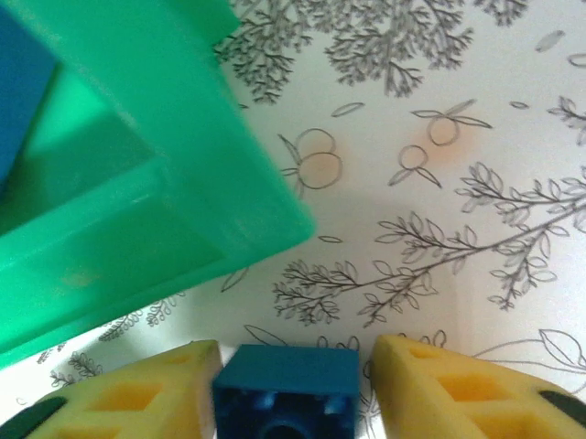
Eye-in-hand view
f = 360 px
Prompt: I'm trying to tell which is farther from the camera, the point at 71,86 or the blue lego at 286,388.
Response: point at 71,86

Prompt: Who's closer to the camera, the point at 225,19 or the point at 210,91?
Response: point at 210,91

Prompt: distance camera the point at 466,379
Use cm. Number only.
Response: 7.1

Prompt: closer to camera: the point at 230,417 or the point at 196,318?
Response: point at 230,417

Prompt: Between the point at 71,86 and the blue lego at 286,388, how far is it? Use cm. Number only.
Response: 9.7

